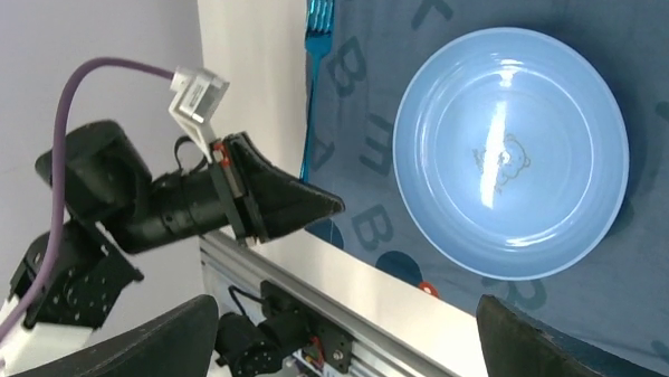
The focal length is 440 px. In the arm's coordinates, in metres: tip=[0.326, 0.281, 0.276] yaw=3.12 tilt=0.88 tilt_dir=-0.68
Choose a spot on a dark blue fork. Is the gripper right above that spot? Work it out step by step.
Dark blue fork: pixel (321, 8)
Spot straight below the gripper: (585, 176)
Gap right in the picture: about -0.286 m
Gap up in the picture: about 0.127 m
Picture right, in the arm's axes = (cos(yaw), sin(yaw)) = (cos(3.12), sin(3.12)) = (-1.000, 0.022)
Picture up, in the arm's axes = (-sin(yaw), cos(yaw)) = (-0.022, -1.000)
Move = gap right * picture right + gap up * picture up = -0.286 * (-1.000, 0.022) + 0.127 * (-0.022, -1.000) = (0.283, -0.133) m
New position = tip + move = (0.326, 0.281) + (0.283, -0.133) = (0.609, 0.148) m
Length of the move = sqrt(0.283^2 + (-0.133)^2) = 0.313 m
Lined up (within 0.02 m)? 0.313 >= 0.02, so no
